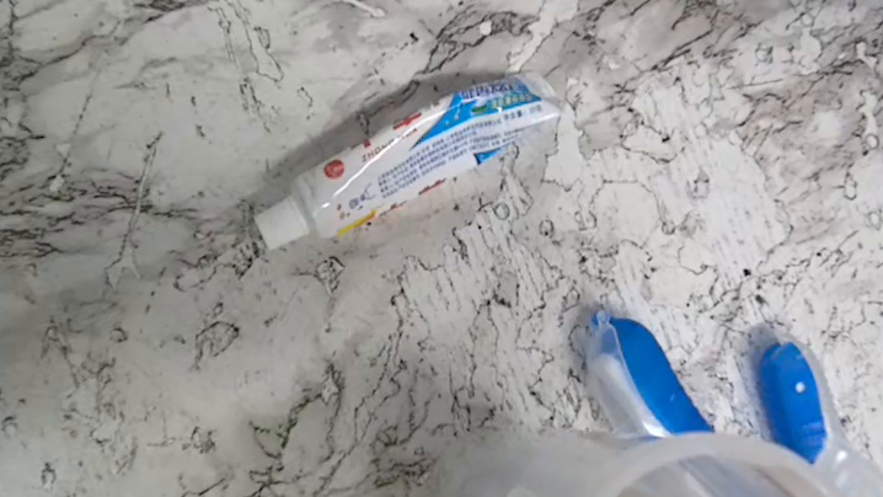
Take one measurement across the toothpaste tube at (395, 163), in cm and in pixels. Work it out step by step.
Actual size ≈ 9.6 cm
Opposite edges: (261, 232), (547, 87)
Size in the image = √((547 − 261)² + (232 − 87)²) = 321 px
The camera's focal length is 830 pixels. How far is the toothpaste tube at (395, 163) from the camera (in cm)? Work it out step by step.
Distance from the camera = focal length × actual size ÷ size in the image = 830 × 9.6 ÷ 321 = 24.8 cm
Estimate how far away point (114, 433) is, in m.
0.232
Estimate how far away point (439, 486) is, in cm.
24.7
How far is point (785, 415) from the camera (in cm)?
25.8
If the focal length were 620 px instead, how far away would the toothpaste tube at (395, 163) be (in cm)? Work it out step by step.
Distance from the camera = focal length × actual size ÷ size in the image = 620 × 9.6 ÷ 321 = 18.5 cm
